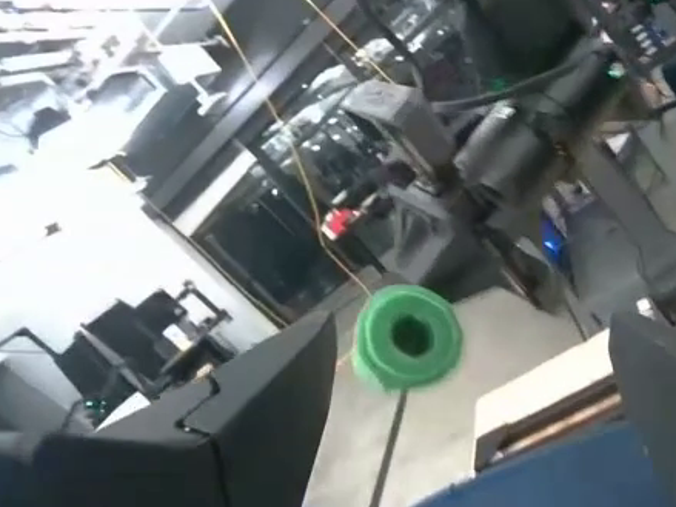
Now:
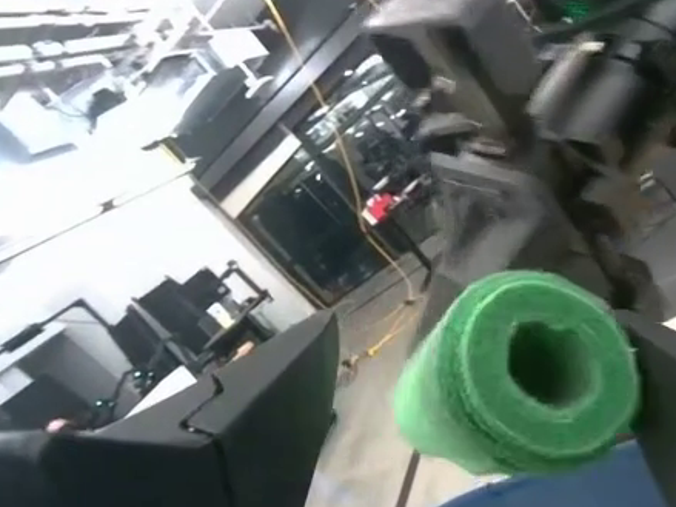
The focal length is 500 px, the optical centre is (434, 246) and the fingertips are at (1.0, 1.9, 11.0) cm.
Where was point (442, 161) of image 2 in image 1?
[394, 191]
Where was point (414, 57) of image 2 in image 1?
[372, 127]
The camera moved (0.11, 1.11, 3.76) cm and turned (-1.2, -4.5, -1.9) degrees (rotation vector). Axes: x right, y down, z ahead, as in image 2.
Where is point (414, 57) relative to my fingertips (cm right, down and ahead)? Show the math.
Match in image 1: (372, 127)
Lens distortion: small
Without the rotation = (372, 127) rotated by (1.2, 4.5, 1.9) degrees = (415, 115)
Parallax in y = 115 - 57 = 58 px
Pixels from centre = 115 - 246 = -131 px
Depth = (focal length * move down - pixels from centre * move ahead) / parallax = (500 * 1.11 - (-131) * 3.76) / 58 = (555 - (-492.56)) / 58 = 1047.56 / 58 = 18.1 cm
Right of the camera = (x - centre x) * depth / focal length = (414 - 434) * 18.1 / 500 = -0.7 cm
Down from the camera = (y - centre y) * depth / focal length = (57 - 246) * 18.1 / 500 = -6.8 cm
From the fingertips = (right, down, depth) - fingertips = (-0.7, -6.8, 18.1) - (1.0, 1.9, 11.0) = (-1.7, -8.7, 7.1) cm
Between the fingers? no
